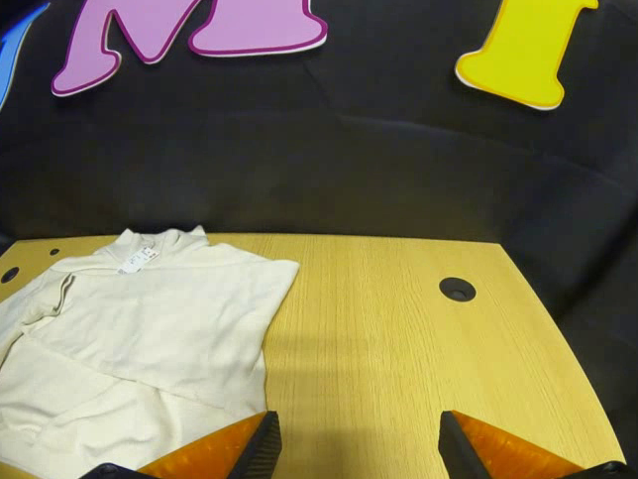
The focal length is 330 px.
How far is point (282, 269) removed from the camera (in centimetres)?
41.7

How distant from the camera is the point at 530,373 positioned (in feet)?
0.906

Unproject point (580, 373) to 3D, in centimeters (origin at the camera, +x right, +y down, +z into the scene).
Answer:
(32.7, 17.9, 26.3)

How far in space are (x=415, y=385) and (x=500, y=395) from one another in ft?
0.321

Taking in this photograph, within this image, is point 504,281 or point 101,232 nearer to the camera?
point 504,281

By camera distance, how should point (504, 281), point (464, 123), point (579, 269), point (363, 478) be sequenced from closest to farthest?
1. point (363, 478)
2. point (464, 123)
3. point (504, 281)
4. point (579, 269)

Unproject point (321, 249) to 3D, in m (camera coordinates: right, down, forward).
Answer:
(0.004, 0.017, 0.491)

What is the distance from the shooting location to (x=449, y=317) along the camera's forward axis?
362mm

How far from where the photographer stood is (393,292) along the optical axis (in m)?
0.407

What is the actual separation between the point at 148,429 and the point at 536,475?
11.88 inches

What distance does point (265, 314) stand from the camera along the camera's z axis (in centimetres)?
34.7

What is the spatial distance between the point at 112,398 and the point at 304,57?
459mm

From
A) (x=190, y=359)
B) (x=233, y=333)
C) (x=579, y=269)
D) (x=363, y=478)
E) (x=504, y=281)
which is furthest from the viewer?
(x=579, y=269)

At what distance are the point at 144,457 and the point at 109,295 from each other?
26.6 cm

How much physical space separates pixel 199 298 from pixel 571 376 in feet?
1.582

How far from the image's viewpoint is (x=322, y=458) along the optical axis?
211 millimetres

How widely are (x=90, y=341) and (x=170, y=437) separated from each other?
18.2 cm

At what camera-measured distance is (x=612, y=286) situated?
40.7cm

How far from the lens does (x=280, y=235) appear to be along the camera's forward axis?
1.711ft

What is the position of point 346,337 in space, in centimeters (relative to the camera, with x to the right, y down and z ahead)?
(3.0, 12.4, 33.8)

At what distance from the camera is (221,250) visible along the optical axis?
453 millimetres

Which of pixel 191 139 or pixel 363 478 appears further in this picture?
pixel 191 139
